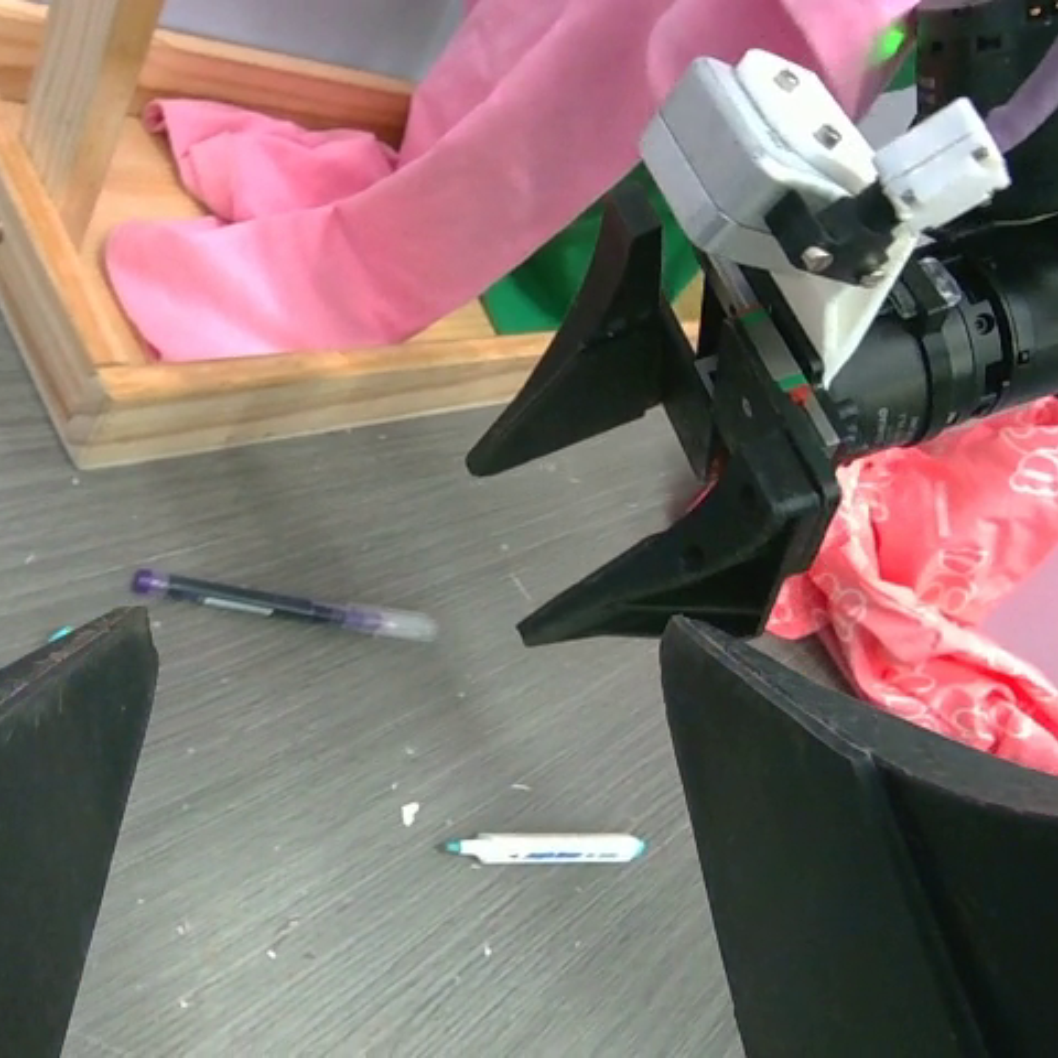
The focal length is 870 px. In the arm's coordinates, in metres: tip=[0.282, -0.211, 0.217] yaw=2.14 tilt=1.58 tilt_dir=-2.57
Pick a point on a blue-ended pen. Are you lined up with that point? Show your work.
Blue-ended pen: pixel (382, 622)
Where the gripper would land if lowered vertically: (93, 914)
Error right in the picture ≈ 0.096 m
Error up in the picture ≈ 0.141 m
Picture right, in the arm's axes = (cos(yaw), sin(yaw)) = (cos(2.14), sin(2.14)) = (-0.539, 0.842)
Picture up, in the arm's axes = (-sin(yaw), cos(yaw)) = (-0.842, -0.539)
Move = error right · picture right + error up · picture up = 0.096 · (-0.539, 0.842) + 0.141 · (-0.842, -0.539) = (-0.170, 0.005) m
Goal = tip + move = (0.282, -0.211) + (-0.170, 0.005) = (0.112, -0.206) m
Length of the move = √((-0.170)² + 0.005²) = 0.170 m
Lined up (within 0.02 m)? 0.170 ≥ 0.02, so no
